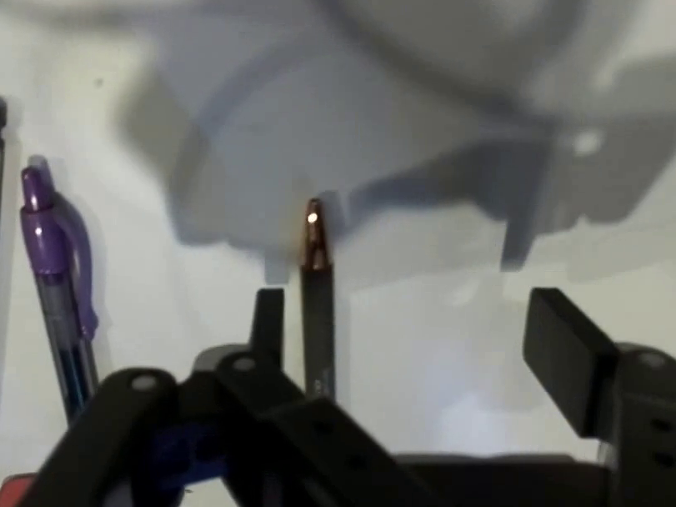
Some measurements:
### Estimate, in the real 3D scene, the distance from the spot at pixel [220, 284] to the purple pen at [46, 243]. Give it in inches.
Roughly 2.0 inches.

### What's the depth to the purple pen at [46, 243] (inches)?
Roughly 6.4 inches.

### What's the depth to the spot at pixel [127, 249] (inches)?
Roughly 6.9 inches.

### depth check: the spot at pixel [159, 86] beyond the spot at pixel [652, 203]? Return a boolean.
False

